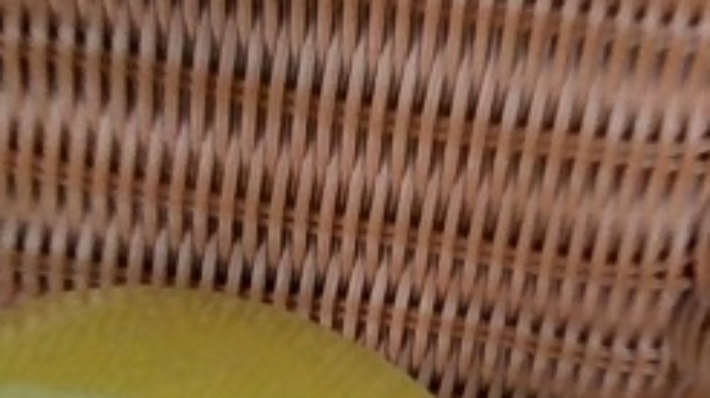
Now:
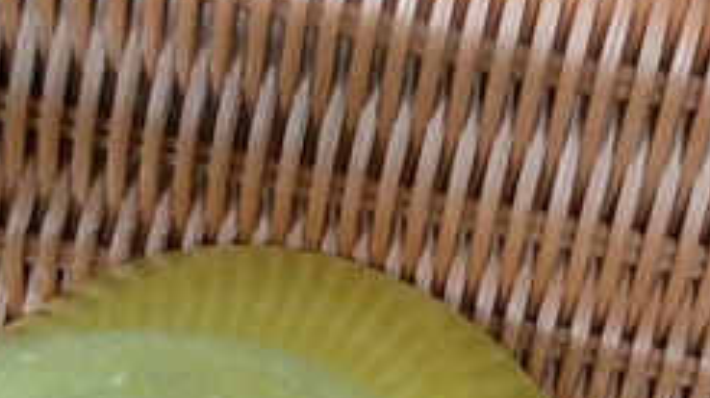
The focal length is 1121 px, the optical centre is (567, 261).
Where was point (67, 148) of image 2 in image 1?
[40, 187]
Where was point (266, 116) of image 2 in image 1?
[182, 161]
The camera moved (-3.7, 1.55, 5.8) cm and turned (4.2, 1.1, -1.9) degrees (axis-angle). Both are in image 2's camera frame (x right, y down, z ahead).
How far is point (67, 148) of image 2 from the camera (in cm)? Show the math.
In image 1: (40, 187)
Lens distortion: small
Without the rotation = (40, 187) rotated by (-4.2, -1.1, 1.9) degrees = (16, 251)
Parallax in y = 251 − 148 = 103 px
Pixels from centre = 251 − 261 = -10 px
Depth = (focal length × move down − pixels from centre × move ahead) ÷ parallax = (1121 × 1.55 − (-10) × 5.8) ÷ 103 = (1737.55 − (-58)) ÷ 103 = 1795.55 ÷ 103 = 17.4 cm
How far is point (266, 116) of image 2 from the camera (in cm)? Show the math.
In image 1: (182, 161)
Lens distortion: small
Without the rotation = (182, 161) rotated by (-4.2, -1.1, 1.9) degrees = (162, 230)
Parallax in y = 230 − 116 = 114 px
Pixels from centre = 230 − 261 = -31 px
Depth = (focal length × move down − pixels from centre × move ahead) ÷ parallax = (1121 × 1.55 − (-31) × 5.8) ÷ 114 = (1737.55 − (-179.8)) ÷ 114 = 1917.35 ÷ 114 = 16.8 cm
